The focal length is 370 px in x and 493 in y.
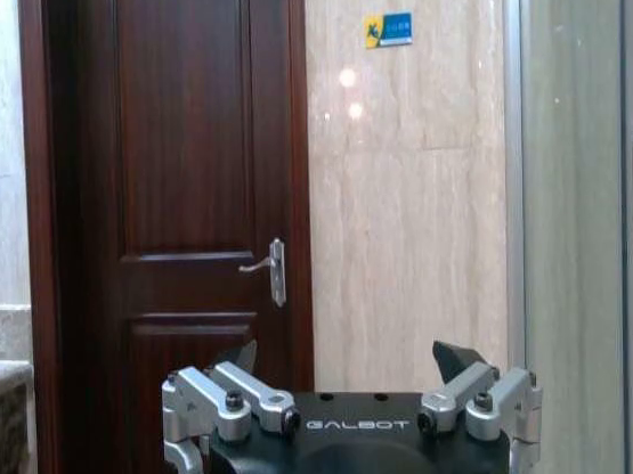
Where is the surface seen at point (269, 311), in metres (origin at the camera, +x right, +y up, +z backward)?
(-0.143, -0.169, -1.134)

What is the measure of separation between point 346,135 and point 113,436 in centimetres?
103.1

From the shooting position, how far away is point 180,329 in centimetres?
117.6

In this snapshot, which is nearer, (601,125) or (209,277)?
(601,125)

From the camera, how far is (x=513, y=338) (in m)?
0.931

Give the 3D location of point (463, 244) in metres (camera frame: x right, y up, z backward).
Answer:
(0.385, -0.014, -0.962)

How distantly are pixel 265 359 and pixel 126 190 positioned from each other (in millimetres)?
593

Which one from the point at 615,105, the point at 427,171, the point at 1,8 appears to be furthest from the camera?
the point at 1,8

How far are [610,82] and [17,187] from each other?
4.848 feet

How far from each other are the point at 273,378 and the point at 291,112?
1.965 feet

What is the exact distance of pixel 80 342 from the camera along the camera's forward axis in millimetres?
1186

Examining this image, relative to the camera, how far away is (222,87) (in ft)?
3.708

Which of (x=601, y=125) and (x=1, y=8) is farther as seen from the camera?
(x=1, y=8)

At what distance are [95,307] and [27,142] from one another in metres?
0.411

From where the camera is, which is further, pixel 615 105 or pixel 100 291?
pixel 100 291

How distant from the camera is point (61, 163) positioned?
112.5 centimetres

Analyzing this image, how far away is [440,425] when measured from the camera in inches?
5.00

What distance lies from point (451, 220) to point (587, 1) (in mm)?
444

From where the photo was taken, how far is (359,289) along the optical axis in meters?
0.997

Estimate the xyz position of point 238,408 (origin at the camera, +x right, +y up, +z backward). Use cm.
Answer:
(-2.8, -4.6, -13.5)

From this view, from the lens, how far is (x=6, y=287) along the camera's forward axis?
3.726 ft

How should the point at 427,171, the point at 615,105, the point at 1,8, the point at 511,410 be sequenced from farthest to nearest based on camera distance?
the point at 1,8 → the point at 427,171 → the point at 615,105 → the point at 511,410

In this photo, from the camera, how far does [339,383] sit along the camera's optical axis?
1.006 meters
